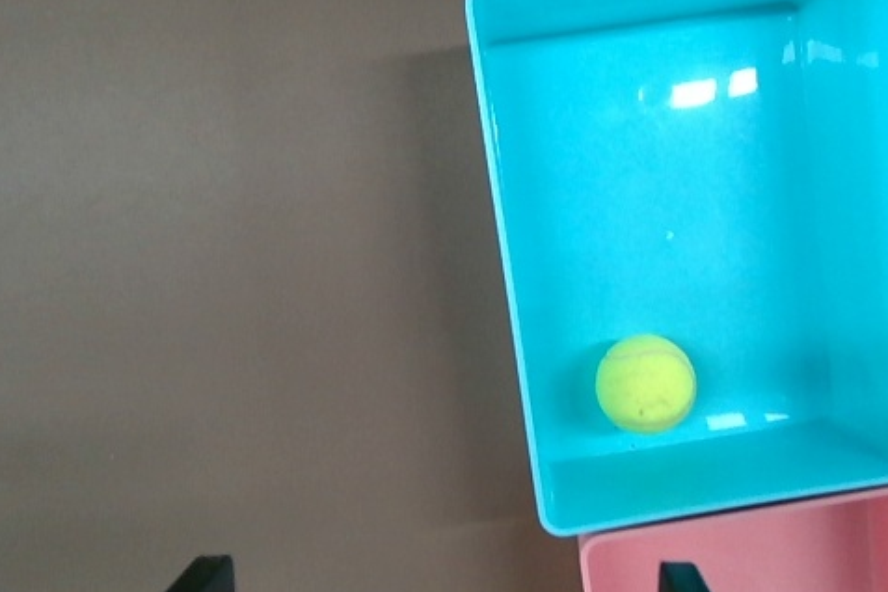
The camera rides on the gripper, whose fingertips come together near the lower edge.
<question>How far left or right of the fingertips is the blue bin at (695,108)? A rough figure will do.</question>
<answer>Right 0.15 m</answer>
<question>up or down in the picture so the gripper points at the blue bin</question>
<answer>Up</answer>
<question>If we only count the gripper's forward direction, how far is the blue bin from the fingertips? A rough figure will do.</question>
<answer>0.36 m</answer>
<question>Which direction and how far sideways to align the fingertips with the yellow-green tennis ball? A rough figure will do.</question>
<answer>Right 0.11 m</answer>
<question>how far ahead along the gripper direction is the yellow-green tennis ball
A rough figure will do.</question>
<answer>0.29 m</answer>
